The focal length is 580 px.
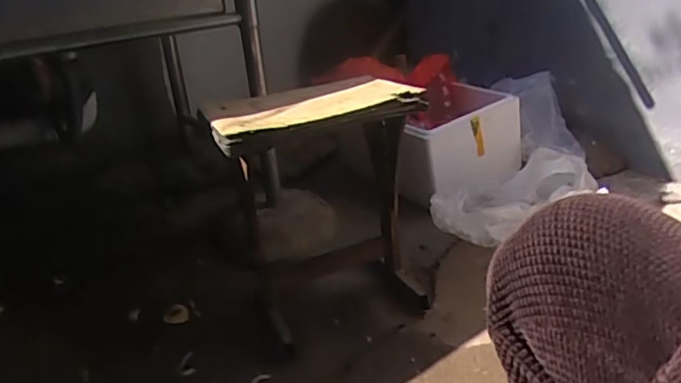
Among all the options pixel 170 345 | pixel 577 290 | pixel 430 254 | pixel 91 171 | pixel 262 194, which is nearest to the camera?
pixel 577 290

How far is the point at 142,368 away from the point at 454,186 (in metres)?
0.880

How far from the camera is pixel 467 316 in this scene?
1.054 metres

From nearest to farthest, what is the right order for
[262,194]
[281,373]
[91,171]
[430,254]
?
[281,373], [430,254], [262,194], [91,171]

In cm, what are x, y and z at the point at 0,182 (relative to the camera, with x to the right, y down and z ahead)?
(-93.0, -2.4, 157.5)

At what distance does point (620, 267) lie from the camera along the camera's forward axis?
338 millimetres

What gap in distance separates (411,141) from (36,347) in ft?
2.969

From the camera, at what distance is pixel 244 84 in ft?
4.867

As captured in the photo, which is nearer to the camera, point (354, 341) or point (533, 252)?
point (533, 252)

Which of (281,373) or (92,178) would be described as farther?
(92,178)

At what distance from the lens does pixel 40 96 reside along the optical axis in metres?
1.515

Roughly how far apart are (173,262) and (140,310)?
192 millimetres

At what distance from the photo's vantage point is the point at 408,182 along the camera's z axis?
4.782ft

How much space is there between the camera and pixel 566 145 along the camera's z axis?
63.07 inches

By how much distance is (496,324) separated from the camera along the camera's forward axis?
37.8cm

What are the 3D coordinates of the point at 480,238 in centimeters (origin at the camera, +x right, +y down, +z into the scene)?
(29.2, 9.8, 120.5)

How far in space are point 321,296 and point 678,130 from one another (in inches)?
39.30

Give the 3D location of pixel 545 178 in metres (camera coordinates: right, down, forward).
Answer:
(0.452, -0.029, 1.273)

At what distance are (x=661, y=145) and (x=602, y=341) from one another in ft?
4.490

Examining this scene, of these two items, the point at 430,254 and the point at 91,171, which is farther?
the point at 91,171

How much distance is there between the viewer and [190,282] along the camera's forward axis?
50.90 inches

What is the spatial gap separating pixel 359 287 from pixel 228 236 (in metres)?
0.501

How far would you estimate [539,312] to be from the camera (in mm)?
354
